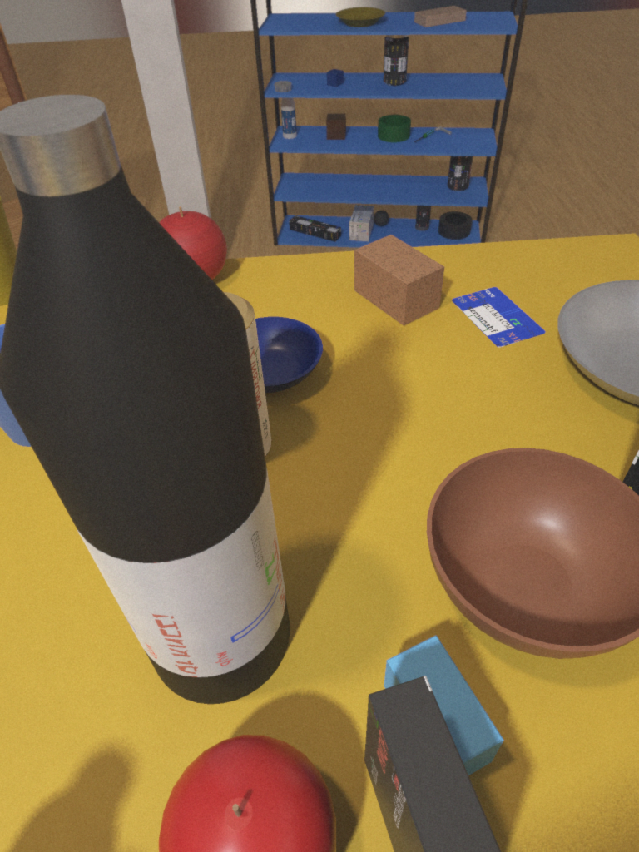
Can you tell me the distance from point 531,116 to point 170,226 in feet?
9.499

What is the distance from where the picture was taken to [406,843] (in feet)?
0.862

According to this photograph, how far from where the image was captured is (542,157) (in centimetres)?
262.3

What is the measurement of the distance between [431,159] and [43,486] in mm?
2573

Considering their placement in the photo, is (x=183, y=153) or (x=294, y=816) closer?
(x=294, y=816)

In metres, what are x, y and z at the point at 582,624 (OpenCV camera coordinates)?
(0.161, 0.122, 0.377)

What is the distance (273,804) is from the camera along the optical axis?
260mm

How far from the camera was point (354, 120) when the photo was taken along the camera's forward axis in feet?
9.799

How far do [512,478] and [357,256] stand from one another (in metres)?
0.296

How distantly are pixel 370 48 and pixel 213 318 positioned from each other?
4.256 metres

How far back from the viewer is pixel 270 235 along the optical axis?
2247 millimetres

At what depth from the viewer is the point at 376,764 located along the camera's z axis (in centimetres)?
29.4

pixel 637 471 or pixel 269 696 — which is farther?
pixel 637 471

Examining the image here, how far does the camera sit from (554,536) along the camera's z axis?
1.386 ft

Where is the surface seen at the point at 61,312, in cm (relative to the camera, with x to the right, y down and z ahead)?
(-7.6, -3.3, 18.1)

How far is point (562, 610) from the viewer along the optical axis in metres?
0.389

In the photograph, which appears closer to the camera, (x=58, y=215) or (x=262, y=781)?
(x=58, y=215)
